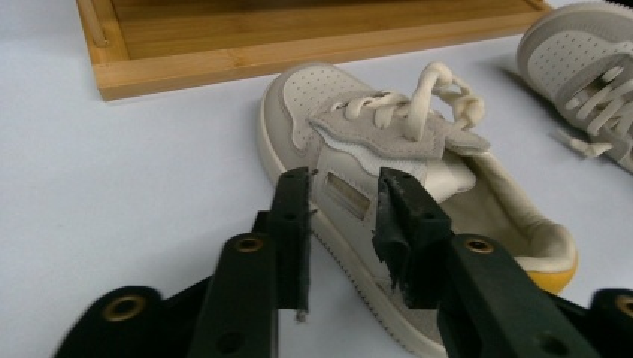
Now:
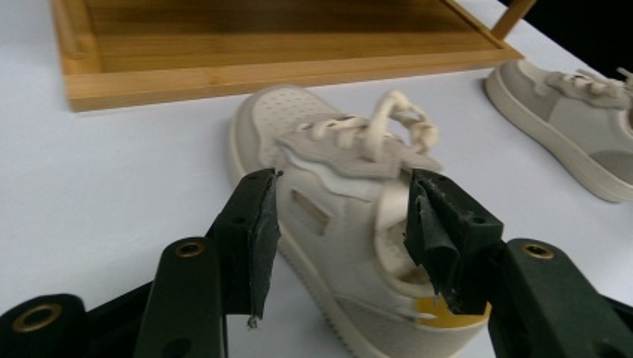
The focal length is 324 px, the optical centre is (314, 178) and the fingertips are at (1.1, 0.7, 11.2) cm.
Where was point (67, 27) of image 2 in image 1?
[92, 15]
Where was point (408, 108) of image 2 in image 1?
[451, 81]
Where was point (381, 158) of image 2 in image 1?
[423, 137]
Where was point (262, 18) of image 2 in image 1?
out of view
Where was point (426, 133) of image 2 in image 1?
[471, 107]
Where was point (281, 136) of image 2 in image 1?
[314, 117]
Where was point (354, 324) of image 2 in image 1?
[396, 308]
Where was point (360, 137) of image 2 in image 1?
[399, 115]
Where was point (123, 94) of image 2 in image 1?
[150, 81]
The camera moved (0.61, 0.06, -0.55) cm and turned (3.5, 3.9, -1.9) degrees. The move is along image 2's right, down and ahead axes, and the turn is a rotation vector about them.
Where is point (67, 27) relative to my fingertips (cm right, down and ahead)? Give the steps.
Same point in image 1: (92, 15)
Lens distortion: small
Without the rotation = (92, 15) rotated by (-3.5, -3.9, 1.9) degrees = (71, 24)
Parallax in x = 71 - 67 = 4 px, too small to triangulate
Estimated depth: about 19.9 cm
Right of the camera: about -15.3 cm
Down from the camera: about -9.4 cm
Offset = (right, down, depth) - fingertips = (-15.3, -9.4, 19.9) - (1.1, 0.7, 11.2) = (-16.4, -10.1, 8.7) cm
Between the fingers? no
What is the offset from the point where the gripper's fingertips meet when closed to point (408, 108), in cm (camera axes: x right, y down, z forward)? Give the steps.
Same point in image 1: (451, 81)
Lens distortion: small, but the parallax is too slight for a reliable depth
Estimated depth: about 12.6 cm
Right of the camera = (x - centre x) * depth / focal length = (408 - 314) * 12.6 / 324 = 3.7 cm
Down from the camera = (y - centre y) * depth / focal length = (108 - 178) * 12.6 / 324 = -2.7 cm
Offset = (right, down, depth) - fingertips = (3.7, -2.7, 12.6) - (1.1, 0.7, 11.2) = (2.6, -3.4, 1.4) cm
Between the fingers? no
